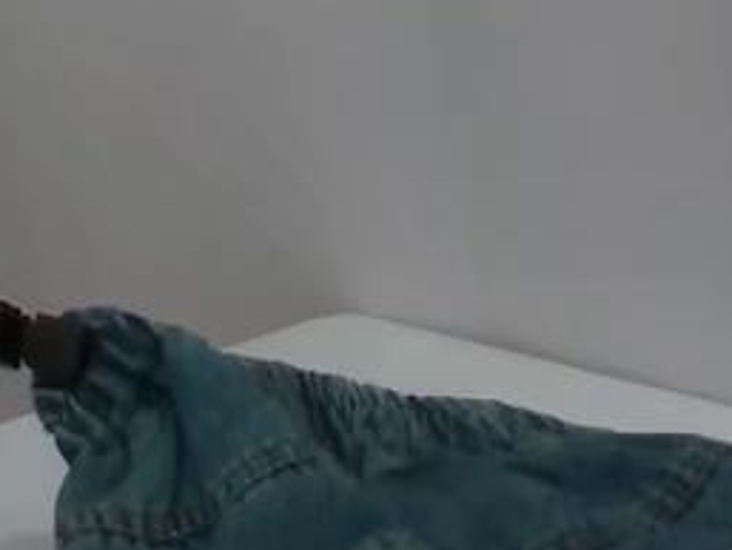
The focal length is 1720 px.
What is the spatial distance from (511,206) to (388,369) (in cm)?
12.1

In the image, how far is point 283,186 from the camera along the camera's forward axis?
940 mm

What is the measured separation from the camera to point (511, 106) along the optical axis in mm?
778

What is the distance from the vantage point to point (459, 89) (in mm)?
799

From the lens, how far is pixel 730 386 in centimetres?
73.3

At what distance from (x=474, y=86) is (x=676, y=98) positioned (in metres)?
0.117

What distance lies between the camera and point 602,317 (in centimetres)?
77.9

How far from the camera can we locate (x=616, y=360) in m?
0.782

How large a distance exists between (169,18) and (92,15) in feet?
0.279

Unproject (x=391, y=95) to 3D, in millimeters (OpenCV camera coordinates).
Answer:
(12, -87, 840)

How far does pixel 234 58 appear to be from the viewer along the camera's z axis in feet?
3.063

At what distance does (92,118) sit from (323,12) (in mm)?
265

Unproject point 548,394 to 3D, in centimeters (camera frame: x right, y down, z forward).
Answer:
(8.2, 5.4, 79.5)

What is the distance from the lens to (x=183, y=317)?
42.16 inches

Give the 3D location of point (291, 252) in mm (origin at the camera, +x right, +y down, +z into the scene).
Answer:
(-41, -13, 954)

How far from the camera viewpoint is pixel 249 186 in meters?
0.964

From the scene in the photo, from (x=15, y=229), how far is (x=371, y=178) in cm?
42.6
